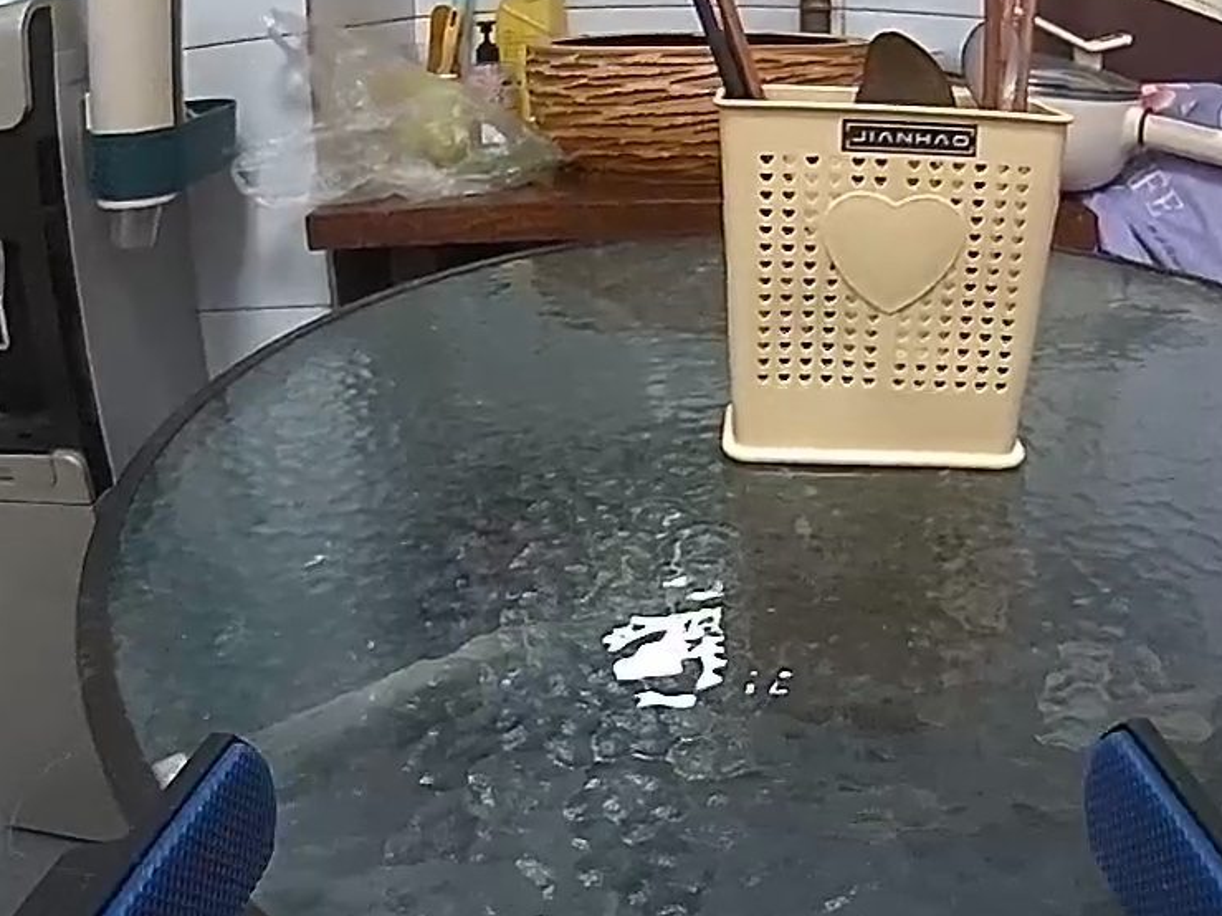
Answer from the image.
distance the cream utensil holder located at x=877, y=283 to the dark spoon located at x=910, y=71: 0.09 m
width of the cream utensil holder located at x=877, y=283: 0.13 m
